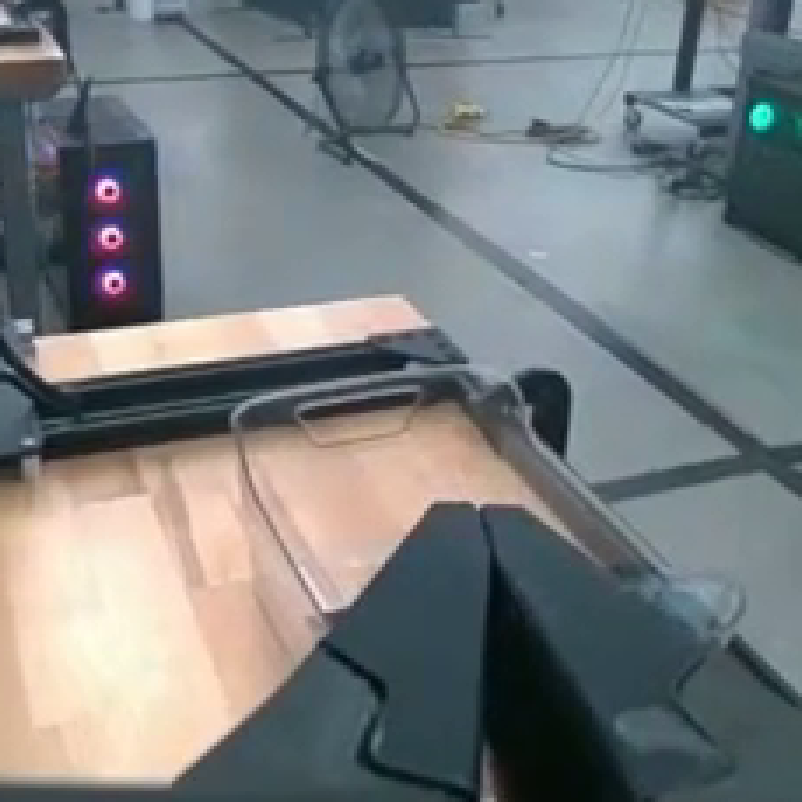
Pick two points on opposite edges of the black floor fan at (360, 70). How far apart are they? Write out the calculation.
Real span ≈ 35.9 cm
Opposite edges: (317, 77), (403, 64)
Apparent span = √((403 − 317)² + (77 − 64)²) = 87 px
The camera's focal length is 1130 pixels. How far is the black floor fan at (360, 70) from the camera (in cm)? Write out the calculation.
Depth = focal length × real span ÷ apparent span = 1130 × 35.9 ÷ 87 = 466.3 cm
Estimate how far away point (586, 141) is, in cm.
469.2
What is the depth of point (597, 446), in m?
2.56
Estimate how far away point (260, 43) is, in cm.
570.6
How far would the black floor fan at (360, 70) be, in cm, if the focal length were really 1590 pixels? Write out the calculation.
Depth = focal length × real span ÷ apparent span = 1590 × 35.9 ÷ 87 = 656.1 cm
